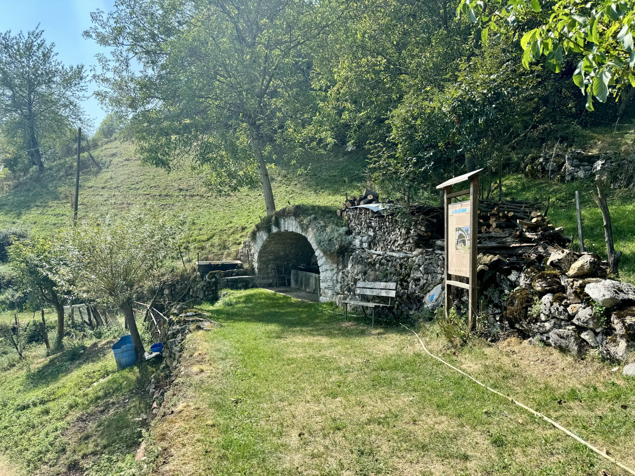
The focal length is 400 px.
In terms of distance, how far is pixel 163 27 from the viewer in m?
15.9

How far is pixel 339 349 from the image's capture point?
718 centimetres

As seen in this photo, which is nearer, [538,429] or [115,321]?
[538,429]

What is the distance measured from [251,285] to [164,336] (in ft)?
17.9

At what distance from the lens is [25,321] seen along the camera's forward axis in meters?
17.0

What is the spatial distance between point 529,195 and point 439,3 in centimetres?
1048

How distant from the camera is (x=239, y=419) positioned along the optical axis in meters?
4.74

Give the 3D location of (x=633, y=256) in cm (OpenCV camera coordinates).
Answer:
(515, 30, 645)

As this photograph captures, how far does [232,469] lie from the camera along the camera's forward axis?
3.74 m

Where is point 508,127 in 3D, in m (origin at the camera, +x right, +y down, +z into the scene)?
(4.74, -2.74, 9.80)

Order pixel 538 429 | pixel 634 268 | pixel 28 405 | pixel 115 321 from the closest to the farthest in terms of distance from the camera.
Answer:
1. pixel 538 429
2. pixel 634 268
3. pixel 28 405
4. pixel 115 321

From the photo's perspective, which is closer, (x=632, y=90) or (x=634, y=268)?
(x=634, y=268)

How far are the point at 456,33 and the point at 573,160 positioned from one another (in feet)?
24.2

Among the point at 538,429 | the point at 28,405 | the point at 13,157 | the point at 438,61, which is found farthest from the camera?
the point at 13,157

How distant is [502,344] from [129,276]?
28.2ft

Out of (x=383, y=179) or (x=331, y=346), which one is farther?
(x=383, y=179)

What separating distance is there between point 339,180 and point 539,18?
17805 mm

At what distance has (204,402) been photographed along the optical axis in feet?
17.7

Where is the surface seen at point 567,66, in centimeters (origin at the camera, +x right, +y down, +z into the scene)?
(917, -632, 1452)

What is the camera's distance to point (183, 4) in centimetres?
1631

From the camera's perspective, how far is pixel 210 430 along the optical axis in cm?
459

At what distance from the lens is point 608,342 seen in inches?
174

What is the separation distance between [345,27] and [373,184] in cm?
789
